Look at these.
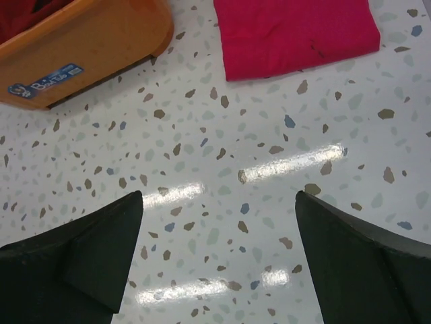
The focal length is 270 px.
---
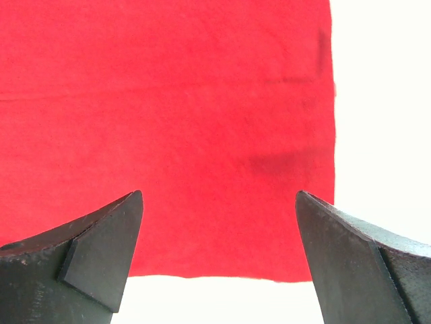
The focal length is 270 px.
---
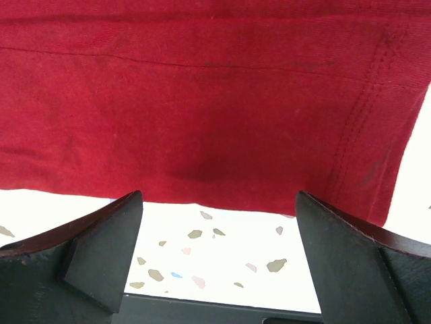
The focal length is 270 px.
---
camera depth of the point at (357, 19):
10.8 centimetres
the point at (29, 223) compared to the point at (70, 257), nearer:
the point at (70, 257)
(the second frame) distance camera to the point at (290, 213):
24.6 centimetres
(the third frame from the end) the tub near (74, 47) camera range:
35.7 centimetres
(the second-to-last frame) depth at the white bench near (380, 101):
20.9 centimetres
